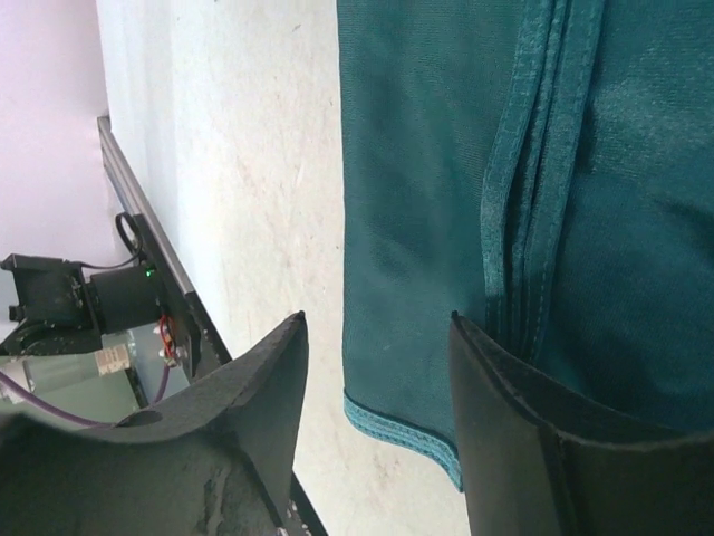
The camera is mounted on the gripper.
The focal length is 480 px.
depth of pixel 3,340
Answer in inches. 16.4
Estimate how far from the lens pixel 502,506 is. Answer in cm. 7.9
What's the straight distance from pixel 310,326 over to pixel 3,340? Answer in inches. 12.6
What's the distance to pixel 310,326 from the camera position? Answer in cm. 25.0
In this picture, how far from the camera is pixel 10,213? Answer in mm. 697
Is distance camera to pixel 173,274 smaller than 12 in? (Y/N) N
